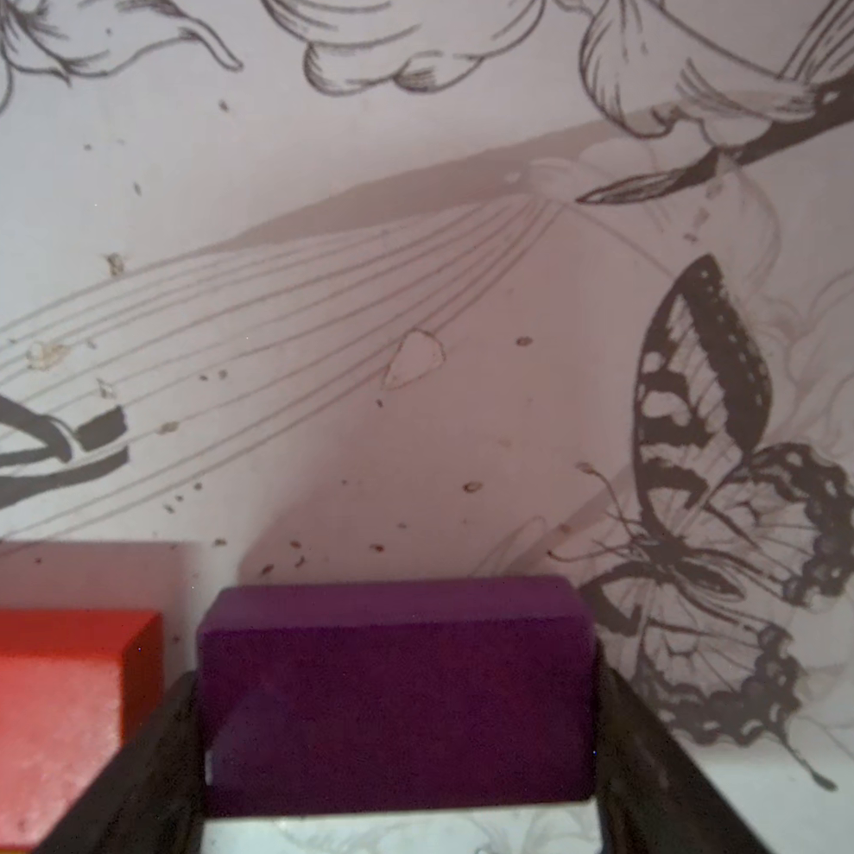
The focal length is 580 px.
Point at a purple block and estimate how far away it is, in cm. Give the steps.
Pixel: (380, 695)
Opposite edges: (200, 703), (593, 690)
Span in pixels = √((593 - 200)² + (703 - 690)²) = 393 px
Physical span ≈ 5.9 cm
Depth = focal length · physical span / span in pixels = 580 · 5.9 / 393 = 8.7 cm
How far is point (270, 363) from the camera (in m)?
0.10
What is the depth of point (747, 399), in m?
0.10
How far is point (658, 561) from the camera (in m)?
0.10
